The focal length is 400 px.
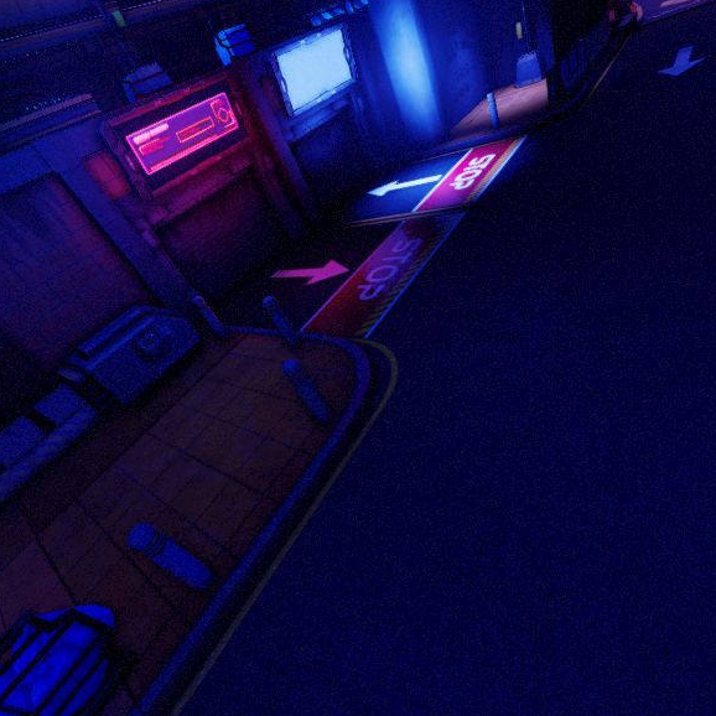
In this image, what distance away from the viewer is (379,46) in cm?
1322

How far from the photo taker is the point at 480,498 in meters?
4.03

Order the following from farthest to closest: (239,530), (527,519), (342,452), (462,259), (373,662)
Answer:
(462,259)
(342,452)
(239,530)
(527,519)
(373,662)

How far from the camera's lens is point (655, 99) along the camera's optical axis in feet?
32.8

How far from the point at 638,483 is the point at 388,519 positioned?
237 cm

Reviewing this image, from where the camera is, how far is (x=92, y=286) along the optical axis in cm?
851

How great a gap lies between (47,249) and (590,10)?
18597 mm

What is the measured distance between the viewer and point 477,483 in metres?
4.16

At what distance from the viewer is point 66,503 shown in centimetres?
653

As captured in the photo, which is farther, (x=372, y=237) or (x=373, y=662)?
(x=372, y=237)

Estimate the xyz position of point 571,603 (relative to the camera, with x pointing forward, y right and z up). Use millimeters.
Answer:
(3117, 1663, -1907)

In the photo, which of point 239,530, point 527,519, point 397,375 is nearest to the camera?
point 527,519

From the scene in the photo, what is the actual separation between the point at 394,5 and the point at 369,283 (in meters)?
10.0

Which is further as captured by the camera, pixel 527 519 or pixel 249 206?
pixel 249 206

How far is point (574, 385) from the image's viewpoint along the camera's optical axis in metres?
4.58

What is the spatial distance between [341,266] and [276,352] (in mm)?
3398

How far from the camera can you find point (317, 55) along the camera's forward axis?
11.7 m

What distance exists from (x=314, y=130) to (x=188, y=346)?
906cm

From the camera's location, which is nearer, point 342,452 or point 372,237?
point 342,452

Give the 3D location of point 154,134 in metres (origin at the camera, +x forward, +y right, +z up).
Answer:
(8.61, -4.47, 4.92)

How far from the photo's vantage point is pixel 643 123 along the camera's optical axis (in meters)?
9.21

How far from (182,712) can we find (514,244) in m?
7.94

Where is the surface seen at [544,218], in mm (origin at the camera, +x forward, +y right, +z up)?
(7698, 3675, 2754)
